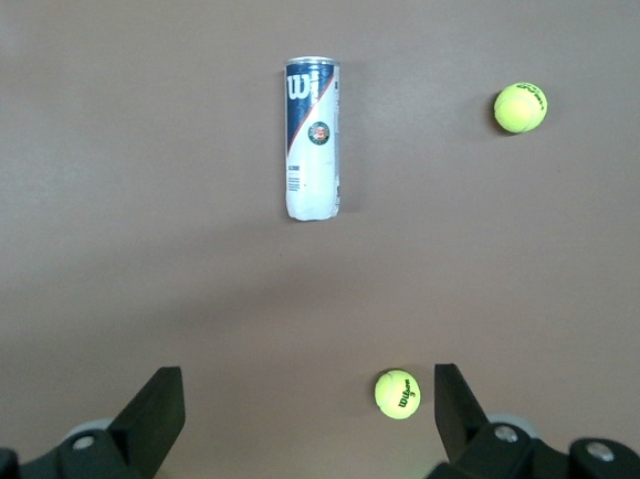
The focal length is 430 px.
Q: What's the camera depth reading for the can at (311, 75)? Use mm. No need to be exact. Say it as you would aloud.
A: Five hundred forty-three millimetres
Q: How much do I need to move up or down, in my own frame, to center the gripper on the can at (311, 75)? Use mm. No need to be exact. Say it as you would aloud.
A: Up by one hundred ninety-three millimetres
